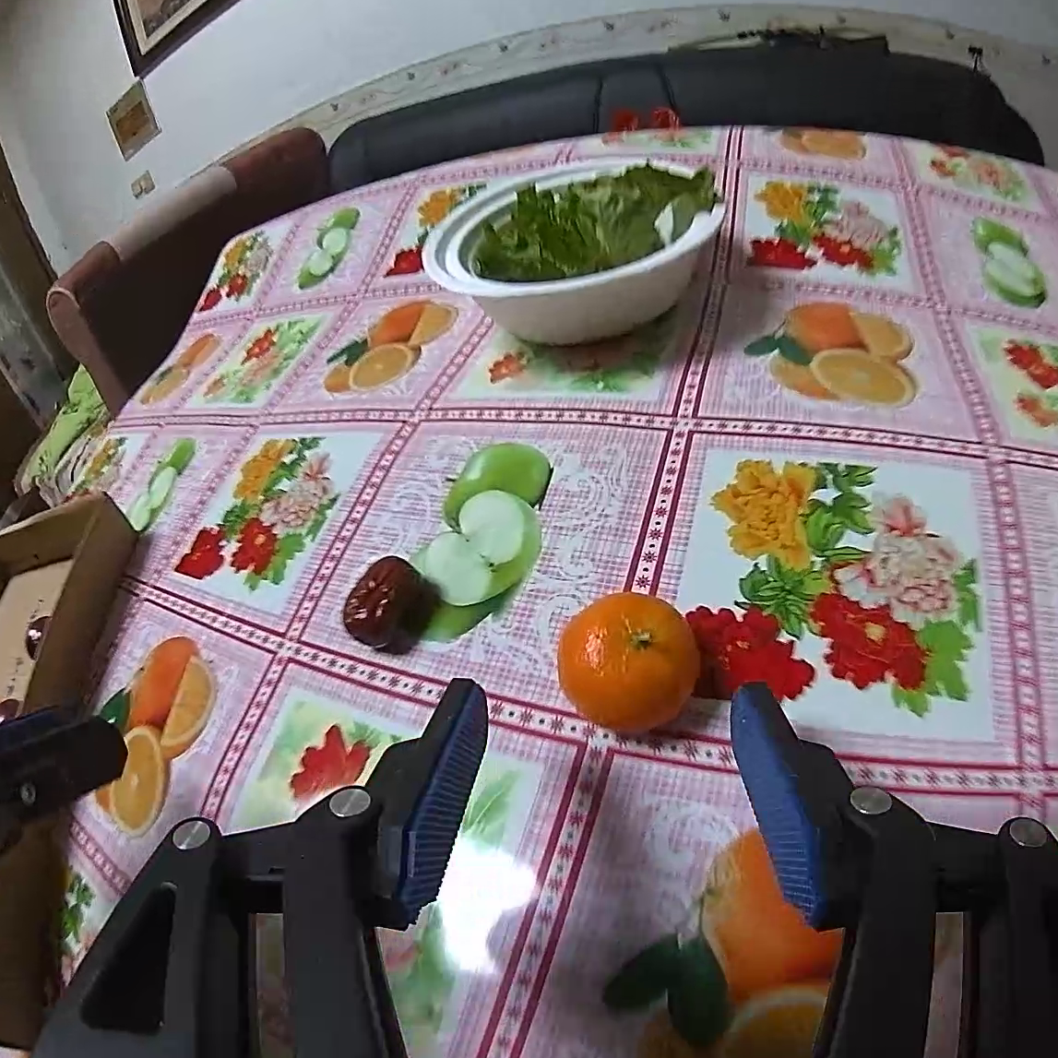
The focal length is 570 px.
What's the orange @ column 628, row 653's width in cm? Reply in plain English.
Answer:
The breadth of the orange @ column 628, row 653 is about 3.5cm.
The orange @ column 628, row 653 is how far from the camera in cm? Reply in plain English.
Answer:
Measured from the camera, the orange @ column 628, row 653 is 13.0cm away.
